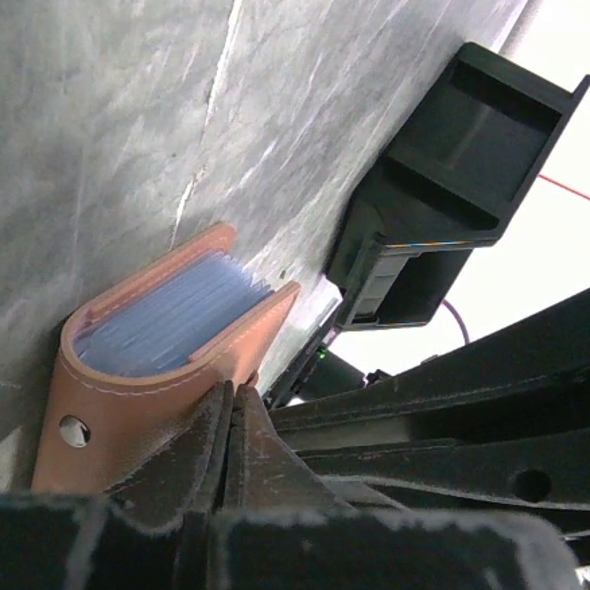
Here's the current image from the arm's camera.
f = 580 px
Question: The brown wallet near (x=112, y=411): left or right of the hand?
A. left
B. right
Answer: A

